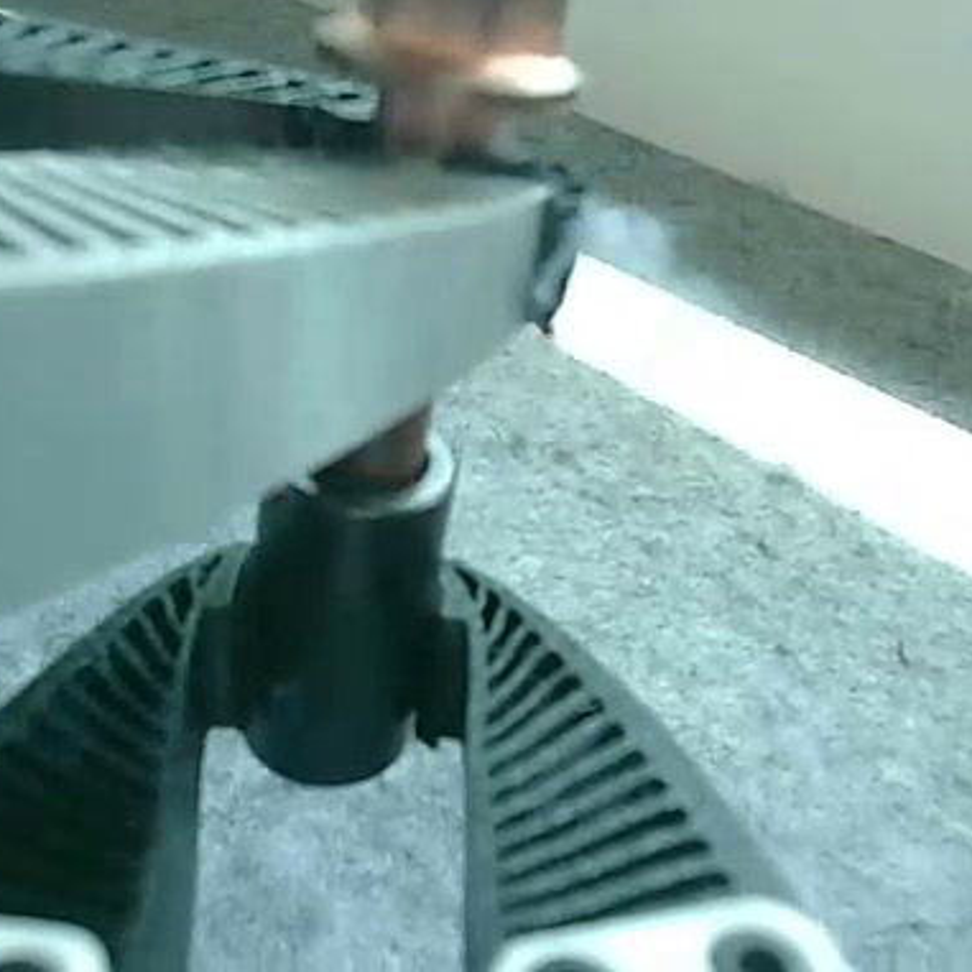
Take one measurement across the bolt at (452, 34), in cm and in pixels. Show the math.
Physical span ≈ 1.9 cm
Endpoints: (330, 55), (564, 15)
Span in pixels = sqrt((564 - 330)^2 + (55 - 15)^2) = 237 px
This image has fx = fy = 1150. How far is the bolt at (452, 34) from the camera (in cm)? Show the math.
Distance = focal length * physical span / span in pixels = 1150 * 1.9 / 237 = 9.2 cm
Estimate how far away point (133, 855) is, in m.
0.08
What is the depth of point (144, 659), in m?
0.11
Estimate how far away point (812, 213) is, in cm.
47.9
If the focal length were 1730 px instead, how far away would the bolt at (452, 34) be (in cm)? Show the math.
Distance = focal length * physical span / span in pixels = 1730 * 1.9 / 237 = 13.9 cm
